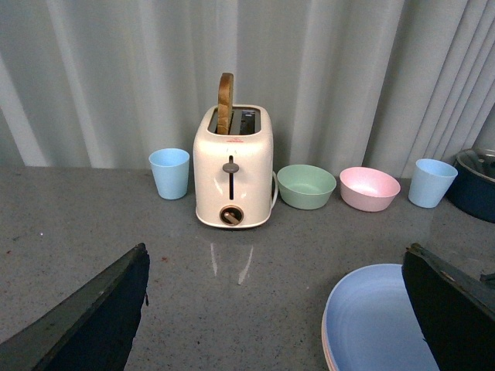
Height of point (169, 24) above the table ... 31.1 centimetres
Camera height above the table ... 34.7 centimetres
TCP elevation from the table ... 27.6 centimetres
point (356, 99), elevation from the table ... 18.8 centimetres
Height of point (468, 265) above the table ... 0.0 centimetres
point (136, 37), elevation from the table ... 28.7 centimetres
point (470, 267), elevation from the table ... 0.0 centimetres
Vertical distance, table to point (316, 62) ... 25.3 centimetres
